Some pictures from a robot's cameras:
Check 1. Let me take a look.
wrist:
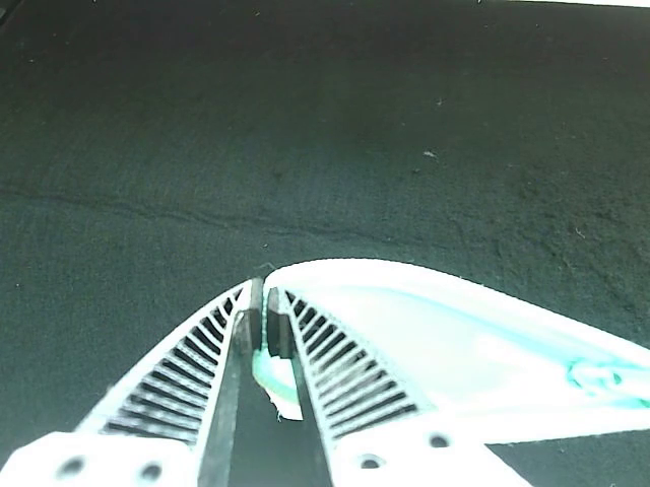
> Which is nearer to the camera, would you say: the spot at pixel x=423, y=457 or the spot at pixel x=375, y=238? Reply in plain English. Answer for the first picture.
The spot at pixel x=423, y=457 is the nearer one.
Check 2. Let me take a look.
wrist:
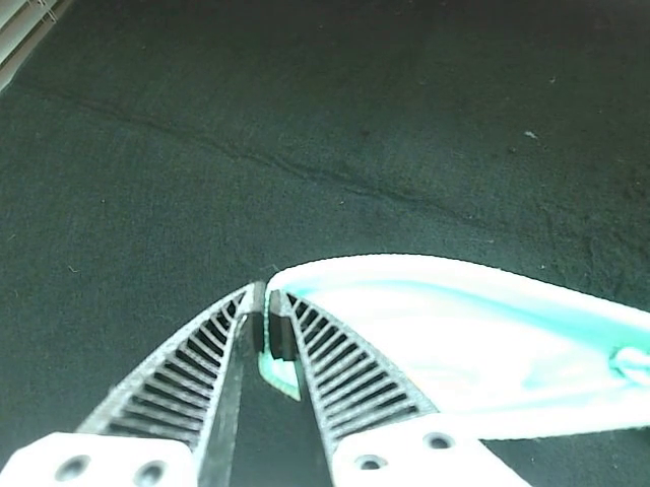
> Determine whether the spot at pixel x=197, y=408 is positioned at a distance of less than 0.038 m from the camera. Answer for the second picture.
No
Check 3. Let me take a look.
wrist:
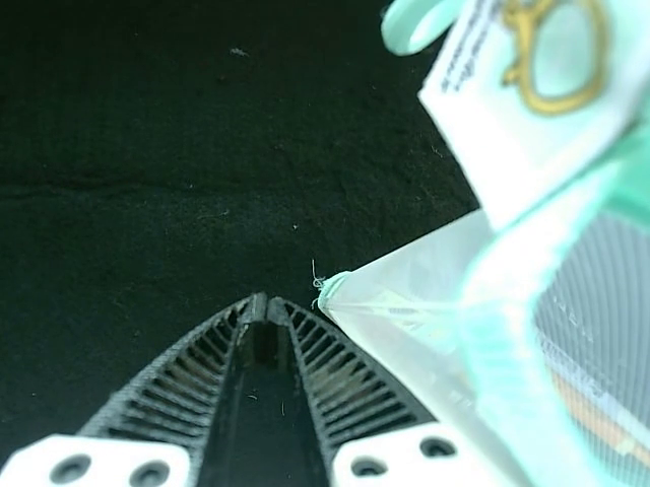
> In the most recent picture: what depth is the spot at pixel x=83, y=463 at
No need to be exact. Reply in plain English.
0.07 m from the camera.
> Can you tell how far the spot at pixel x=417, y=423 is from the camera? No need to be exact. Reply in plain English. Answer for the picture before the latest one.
Roughly 0.08 m.
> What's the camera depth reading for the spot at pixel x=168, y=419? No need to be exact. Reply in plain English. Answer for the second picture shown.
0.09 m from the camera.
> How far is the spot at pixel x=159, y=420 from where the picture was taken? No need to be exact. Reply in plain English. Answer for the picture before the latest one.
It's roughly 0.09 m from the lens.
